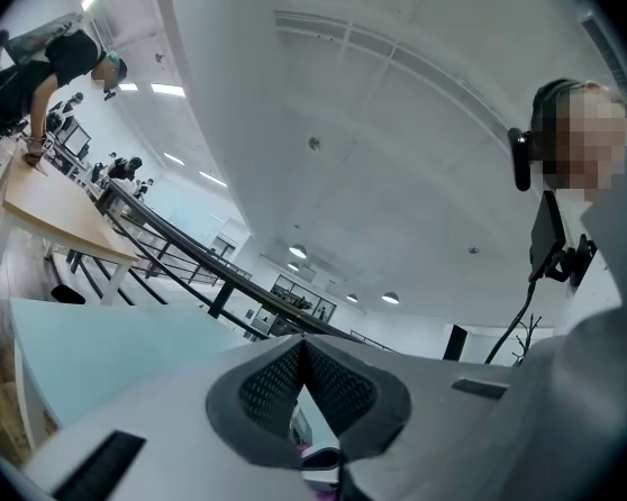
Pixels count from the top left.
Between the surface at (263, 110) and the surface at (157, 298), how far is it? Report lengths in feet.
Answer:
The segment joining the surface at (157, 298) and the surface at (263, 110) has a length of 9.2 feet.
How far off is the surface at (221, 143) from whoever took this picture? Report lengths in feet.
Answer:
The camera depth at the surface at (221, 143) is 6.9 feet.
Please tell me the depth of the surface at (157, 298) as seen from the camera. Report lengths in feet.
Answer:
Looking through the camera, the surface at (157, 298) is about 2.7 feet away.
